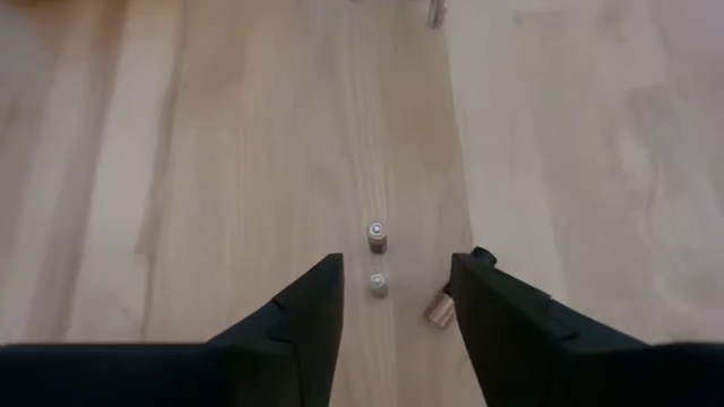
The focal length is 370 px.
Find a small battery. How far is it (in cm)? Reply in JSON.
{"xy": [376, 231], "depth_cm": 20.8}
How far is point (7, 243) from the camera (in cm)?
22.5
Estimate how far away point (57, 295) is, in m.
0.213
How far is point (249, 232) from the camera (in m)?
0.217
